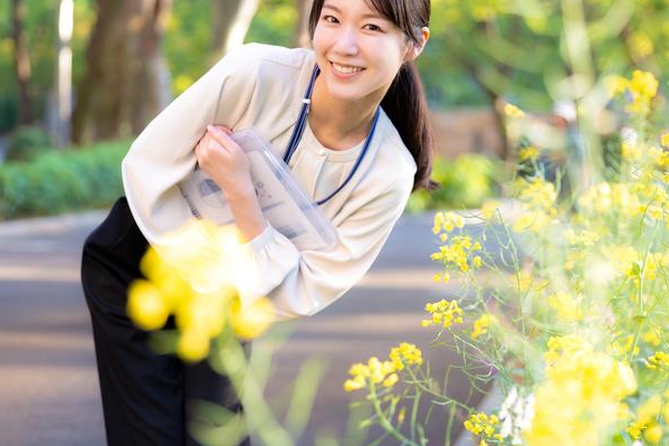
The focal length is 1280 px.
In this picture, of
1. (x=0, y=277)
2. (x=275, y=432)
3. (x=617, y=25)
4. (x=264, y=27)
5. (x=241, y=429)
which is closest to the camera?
(x=275, y=432)

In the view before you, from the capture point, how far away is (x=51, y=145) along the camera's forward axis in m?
26.9

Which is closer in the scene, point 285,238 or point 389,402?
point 285,238

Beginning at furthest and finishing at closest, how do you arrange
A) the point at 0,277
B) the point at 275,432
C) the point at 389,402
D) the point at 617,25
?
the point at 0,277
the point at 389,402
the point at 617,25
the point at 275,432

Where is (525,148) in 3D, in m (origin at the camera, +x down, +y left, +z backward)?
(-0.28, -0.71, -4.72)

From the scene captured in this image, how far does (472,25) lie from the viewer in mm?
33757

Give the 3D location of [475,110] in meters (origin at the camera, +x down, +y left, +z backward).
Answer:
(-4.14, -5.17, -46.97)

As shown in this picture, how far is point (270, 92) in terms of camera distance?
10.2 feet

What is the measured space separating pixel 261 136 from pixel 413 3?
1.60ft

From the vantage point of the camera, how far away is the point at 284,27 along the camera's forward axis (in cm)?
3798

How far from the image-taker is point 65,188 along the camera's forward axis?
17871 mm

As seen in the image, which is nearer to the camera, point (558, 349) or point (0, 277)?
point (558, 349)

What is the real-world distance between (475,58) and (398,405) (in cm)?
3132

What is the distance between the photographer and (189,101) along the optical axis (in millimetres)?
3021

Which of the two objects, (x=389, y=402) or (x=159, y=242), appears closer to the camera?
(x=159, y=242)

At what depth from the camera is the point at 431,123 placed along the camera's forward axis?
3.60m

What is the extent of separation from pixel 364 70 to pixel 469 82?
49.5 meters

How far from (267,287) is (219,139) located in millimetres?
375

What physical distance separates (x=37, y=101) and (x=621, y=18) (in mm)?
57222

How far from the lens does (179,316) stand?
8.16ft

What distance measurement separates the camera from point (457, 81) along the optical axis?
5023 cm

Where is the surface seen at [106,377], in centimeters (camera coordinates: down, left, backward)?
(40, 60, -338)

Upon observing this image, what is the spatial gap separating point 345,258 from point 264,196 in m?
0.25
